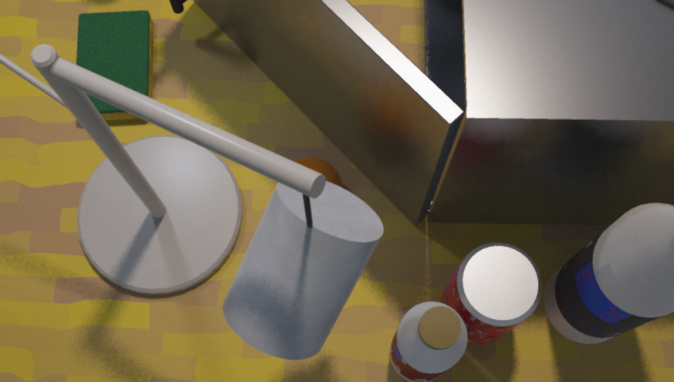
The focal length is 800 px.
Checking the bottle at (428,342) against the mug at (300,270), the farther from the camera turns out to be the bottle.
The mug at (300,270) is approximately 6.8 cm in width.
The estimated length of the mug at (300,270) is 11.4 cm.
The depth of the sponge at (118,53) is 78.9 cm.
